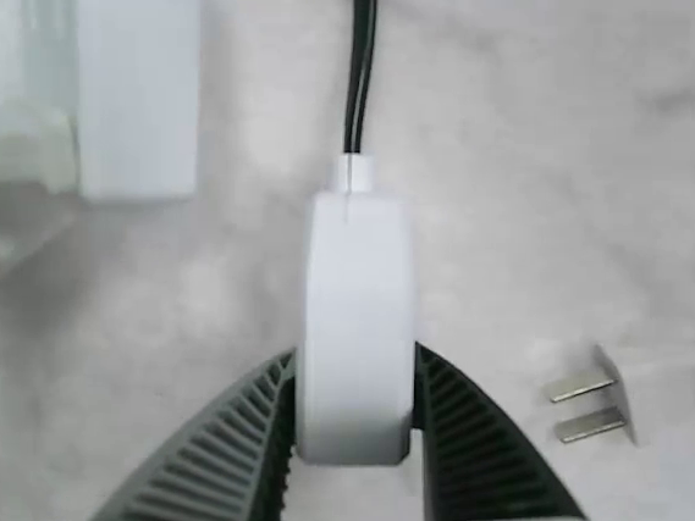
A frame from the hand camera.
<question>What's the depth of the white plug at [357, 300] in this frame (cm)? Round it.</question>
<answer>10 cm</answer>
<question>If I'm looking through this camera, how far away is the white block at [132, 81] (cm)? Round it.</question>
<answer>9 cm</answer>
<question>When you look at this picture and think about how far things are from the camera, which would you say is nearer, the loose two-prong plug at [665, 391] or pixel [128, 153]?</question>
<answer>pixel [128, 153]</answer>
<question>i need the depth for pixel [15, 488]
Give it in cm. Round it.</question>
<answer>16 cm</answer>
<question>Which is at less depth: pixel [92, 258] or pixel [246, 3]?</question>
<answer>pixel [246, 3]</answer>
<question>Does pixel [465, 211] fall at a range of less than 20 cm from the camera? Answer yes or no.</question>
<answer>yes</answer>
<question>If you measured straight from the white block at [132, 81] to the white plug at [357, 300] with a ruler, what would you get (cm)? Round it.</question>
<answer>5 cm</answer>
